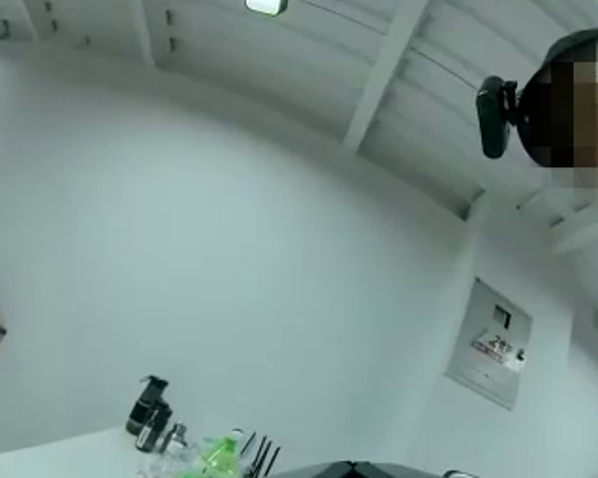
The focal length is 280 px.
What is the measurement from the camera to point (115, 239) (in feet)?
4.815

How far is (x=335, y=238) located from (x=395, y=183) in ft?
2.025

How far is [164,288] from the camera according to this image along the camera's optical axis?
136.7cm

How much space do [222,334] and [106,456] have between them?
720mm

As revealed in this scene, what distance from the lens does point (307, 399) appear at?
115.8 cm

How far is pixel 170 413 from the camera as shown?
0.890 meters

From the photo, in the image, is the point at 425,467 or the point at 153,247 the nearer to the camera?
the point at 425,467

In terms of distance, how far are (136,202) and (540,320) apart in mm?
2419

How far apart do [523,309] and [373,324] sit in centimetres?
90.3

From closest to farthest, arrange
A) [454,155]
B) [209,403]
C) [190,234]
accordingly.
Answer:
1. [209,403]
2. [190,234]
3. [454,155]

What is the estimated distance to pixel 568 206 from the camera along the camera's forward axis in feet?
4.618

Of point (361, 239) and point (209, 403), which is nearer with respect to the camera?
point (209, 403)

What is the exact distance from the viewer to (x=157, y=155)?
1749 millimetres

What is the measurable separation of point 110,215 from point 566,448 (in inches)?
127.32

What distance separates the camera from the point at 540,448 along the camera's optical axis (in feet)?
2.964

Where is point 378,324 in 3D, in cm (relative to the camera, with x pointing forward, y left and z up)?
(136.4, -40.5, -42.7)

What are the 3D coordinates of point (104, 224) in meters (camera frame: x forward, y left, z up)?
(1.504, 1.065, 0.128)

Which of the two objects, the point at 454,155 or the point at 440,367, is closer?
the point at 440,367

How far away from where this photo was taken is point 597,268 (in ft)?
4.811

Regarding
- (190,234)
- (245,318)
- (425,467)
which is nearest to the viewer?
(425,467)

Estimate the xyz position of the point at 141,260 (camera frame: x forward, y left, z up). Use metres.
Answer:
(1.426, 0.804, -0.077)

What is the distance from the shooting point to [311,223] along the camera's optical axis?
1.615 metres

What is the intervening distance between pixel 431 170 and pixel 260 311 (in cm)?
147.6
